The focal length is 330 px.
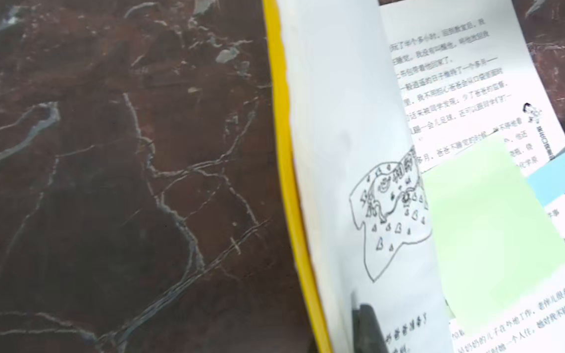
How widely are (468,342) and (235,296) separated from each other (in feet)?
0.401

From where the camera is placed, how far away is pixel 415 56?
6.94 inches

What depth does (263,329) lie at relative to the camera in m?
0.184

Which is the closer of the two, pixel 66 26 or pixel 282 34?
pixel 282 34

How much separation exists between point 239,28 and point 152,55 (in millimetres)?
48

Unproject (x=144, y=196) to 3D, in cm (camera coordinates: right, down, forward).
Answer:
(-6.7, 0.8, 18.6)

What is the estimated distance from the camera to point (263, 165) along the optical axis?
18.8cm

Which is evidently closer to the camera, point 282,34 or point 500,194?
point 282,34

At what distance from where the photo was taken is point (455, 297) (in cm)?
17.1

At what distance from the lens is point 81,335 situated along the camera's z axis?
0.183 metres

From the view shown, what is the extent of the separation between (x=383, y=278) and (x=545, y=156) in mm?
150

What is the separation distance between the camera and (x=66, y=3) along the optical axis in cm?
19.0

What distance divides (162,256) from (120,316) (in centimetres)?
3.0

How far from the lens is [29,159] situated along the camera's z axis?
18.6cm

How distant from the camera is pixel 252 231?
0.610ft

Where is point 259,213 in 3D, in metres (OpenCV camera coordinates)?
(-0.010, 0.017, 0.186)

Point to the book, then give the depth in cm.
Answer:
[487, 80], 17.4 cm

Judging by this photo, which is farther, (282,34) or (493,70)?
(493,70)
